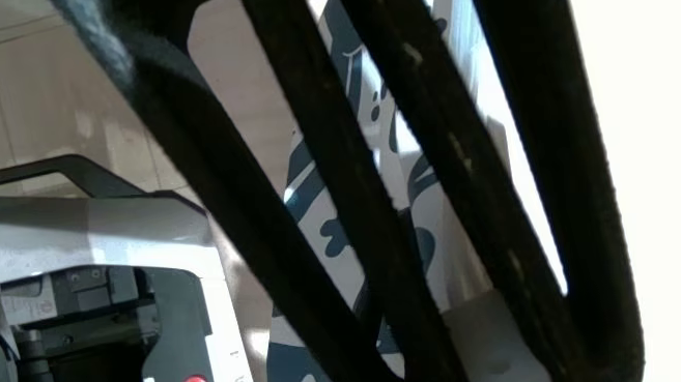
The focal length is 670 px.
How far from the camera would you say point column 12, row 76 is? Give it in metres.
~1.080 metres

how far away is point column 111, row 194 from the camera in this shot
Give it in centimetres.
~79.9 centimetres

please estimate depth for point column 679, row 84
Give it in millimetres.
~260 millimetres

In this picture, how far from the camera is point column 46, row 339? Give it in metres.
~0.811 metres

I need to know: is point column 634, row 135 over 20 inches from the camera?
No

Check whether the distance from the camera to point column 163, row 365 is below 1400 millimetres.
Yes

